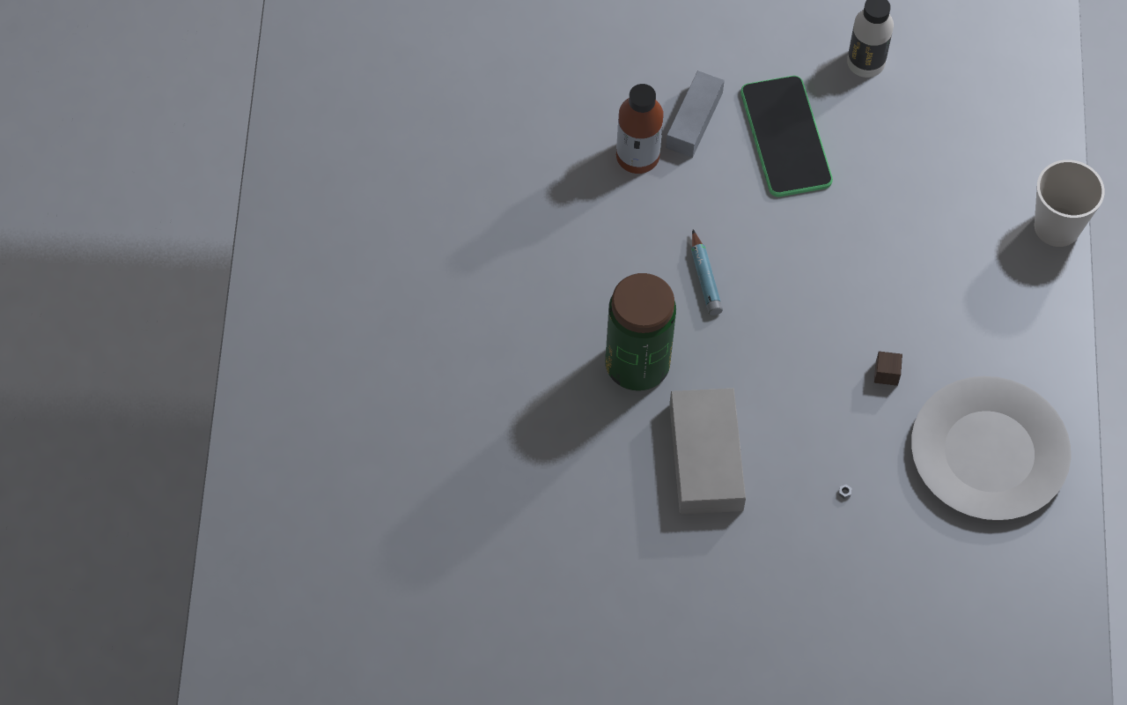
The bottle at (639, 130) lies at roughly 9.9 feet from the camera.
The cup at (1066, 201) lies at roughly 10.1 feet from the camera.
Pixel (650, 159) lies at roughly 10.1 feet from the camera.
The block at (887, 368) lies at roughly 9.7 feet from the camera.
